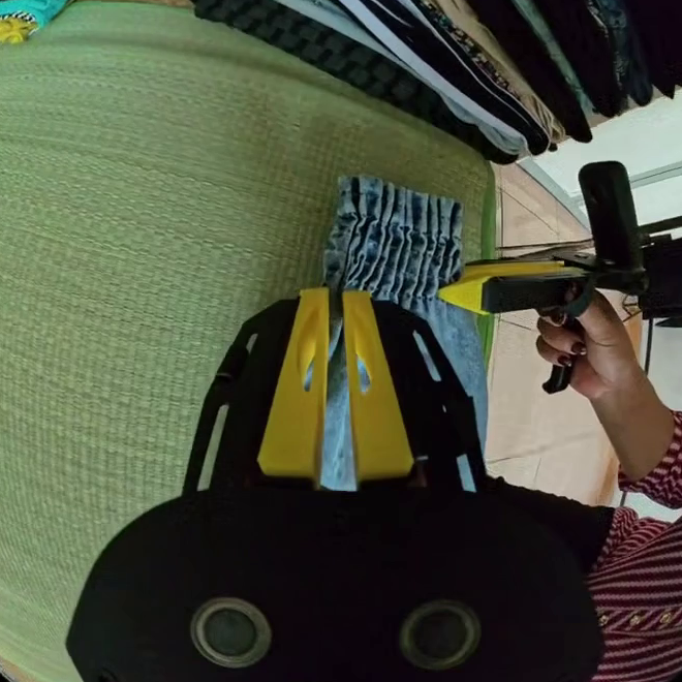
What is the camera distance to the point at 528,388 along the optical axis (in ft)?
4.392

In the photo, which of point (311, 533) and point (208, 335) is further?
point (208, 335)

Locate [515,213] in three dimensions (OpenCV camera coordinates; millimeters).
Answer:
(840, -583, 1152)

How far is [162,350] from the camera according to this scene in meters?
0.186

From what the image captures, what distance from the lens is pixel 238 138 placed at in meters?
0.188

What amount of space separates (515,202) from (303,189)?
1.384m

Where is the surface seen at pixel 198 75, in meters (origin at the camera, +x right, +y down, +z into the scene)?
(-0.125, -0.224, 0.163)

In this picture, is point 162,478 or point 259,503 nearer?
point 259,503

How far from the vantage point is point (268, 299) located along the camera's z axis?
0.698 feet

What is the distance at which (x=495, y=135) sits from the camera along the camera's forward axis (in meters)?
0.249

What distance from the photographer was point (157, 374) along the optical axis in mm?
186

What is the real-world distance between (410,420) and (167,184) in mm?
223

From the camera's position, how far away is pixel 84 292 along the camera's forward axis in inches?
6.21

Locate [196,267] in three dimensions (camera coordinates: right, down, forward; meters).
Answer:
(-0.105, -0.051, 0.190)

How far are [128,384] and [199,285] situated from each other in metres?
0.091

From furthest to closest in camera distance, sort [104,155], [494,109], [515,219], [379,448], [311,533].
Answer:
[515,219] → [494,109] → [104,155] → [379,448] → [311,533]

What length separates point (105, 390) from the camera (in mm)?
170

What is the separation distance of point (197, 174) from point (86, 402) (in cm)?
19.4

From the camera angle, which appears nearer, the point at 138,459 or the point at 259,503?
the point at 259,503

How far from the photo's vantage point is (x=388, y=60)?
0.185 meters

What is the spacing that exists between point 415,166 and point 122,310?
0.292 metres

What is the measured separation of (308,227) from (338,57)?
0.570ft

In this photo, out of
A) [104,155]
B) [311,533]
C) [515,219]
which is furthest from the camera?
[515,219]
